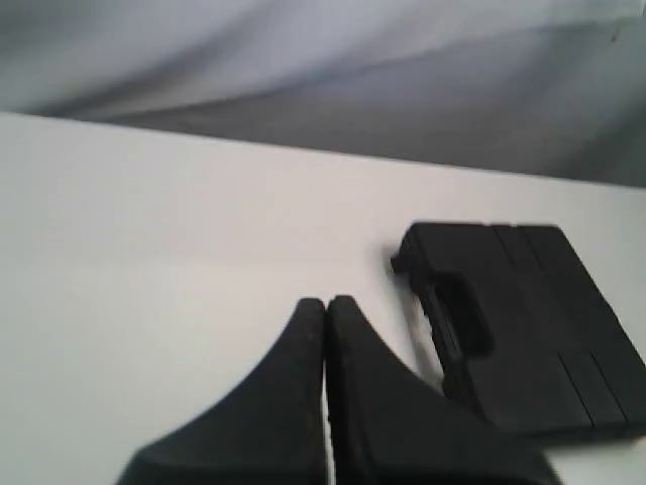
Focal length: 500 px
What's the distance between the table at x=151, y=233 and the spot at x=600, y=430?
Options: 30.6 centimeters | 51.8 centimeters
51.8 centimeters

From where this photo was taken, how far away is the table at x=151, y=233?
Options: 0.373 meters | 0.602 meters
0.602 meters

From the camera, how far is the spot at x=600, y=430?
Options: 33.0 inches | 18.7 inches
18.7 inches

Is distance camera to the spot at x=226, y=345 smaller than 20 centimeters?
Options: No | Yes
No

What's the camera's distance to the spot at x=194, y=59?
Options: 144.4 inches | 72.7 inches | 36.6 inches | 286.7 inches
36.6 inches

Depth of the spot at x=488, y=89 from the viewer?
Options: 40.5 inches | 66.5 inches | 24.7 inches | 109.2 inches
40.5 inches

